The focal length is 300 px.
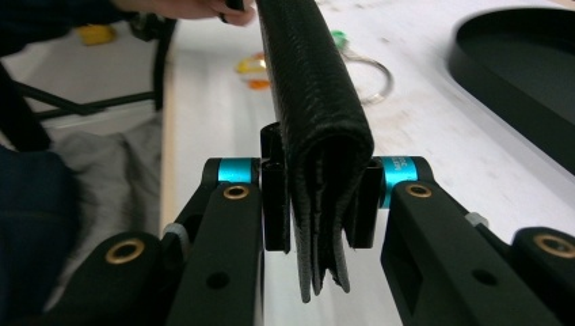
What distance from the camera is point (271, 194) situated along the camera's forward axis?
3.38 inches

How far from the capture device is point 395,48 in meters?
0.35

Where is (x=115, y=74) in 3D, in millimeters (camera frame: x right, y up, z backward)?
(-1004, 518, -1717)

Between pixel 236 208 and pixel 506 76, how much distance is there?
0.33 metres

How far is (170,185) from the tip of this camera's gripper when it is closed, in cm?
15.7

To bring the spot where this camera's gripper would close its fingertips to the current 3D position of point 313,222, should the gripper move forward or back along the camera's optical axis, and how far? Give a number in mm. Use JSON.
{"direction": "back", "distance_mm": 29}

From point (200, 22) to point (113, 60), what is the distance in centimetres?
172.9

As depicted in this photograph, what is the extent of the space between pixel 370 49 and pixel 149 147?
1.011 feet

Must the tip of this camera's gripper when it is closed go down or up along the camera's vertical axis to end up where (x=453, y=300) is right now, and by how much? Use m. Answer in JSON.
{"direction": "down", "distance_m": 0.017}

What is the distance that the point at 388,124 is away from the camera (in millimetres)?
255

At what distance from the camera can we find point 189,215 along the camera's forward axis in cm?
7.7

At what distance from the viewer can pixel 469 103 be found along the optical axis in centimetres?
26.4

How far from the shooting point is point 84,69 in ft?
5.87

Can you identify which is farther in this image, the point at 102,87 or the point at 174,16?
the point at 102,87

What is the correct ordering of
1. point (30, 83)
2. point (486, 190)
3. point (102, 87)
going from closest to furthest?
point (486, 190), point (102, 87), point (30, 83)

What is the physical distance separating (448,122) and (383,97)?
63 millimetres

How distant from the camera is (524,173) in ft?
0.68

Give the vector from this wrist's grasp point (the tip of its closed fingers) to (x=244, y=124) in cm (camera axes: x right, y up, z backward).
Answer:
(-4.8, 4.2, -16.3)

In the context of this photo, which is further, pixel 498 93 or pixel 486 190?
pixel 498 93

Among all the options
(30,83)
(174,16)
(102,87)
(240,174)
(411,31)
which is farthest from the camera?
(30,83)

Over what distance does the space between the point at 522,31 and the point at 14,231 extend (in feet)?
1.75

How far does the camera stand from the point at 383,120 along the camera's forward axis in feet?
0.85

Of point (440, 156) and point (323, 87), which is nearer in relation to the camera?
point (323, 87)

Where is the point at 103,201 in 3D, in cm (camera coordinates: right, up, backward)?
(-20.0, -4.3, -31.9)

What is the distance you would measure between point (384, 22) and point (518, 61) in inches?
6.63

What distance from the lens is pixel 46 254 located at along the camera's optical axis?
253 mm

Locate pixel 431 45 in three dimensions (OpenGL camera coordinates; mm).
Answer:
(169, 136, -342)
